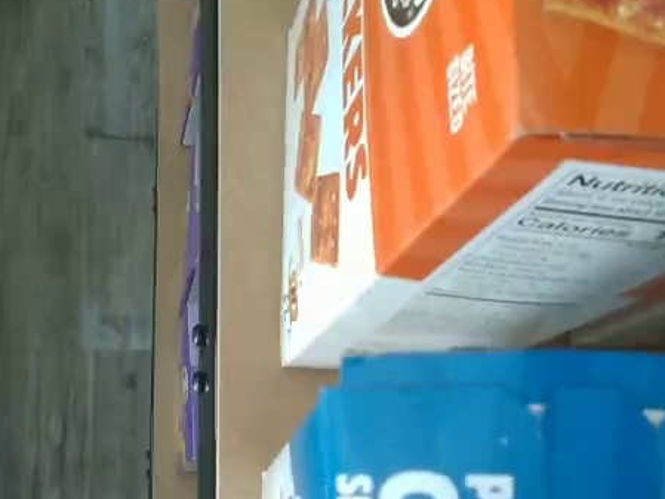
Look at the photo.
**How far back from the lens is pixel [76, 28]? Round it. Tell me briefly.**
I'd estimate 44 in.

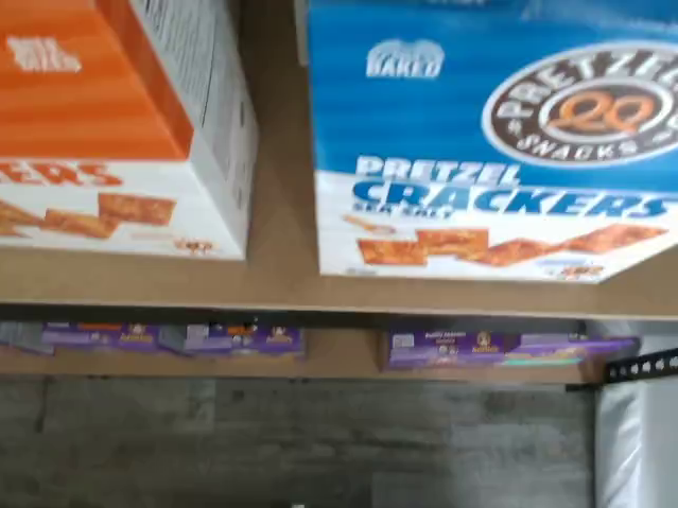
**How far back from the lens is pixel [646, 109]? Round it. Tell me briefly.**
I'd estimate 6 in.

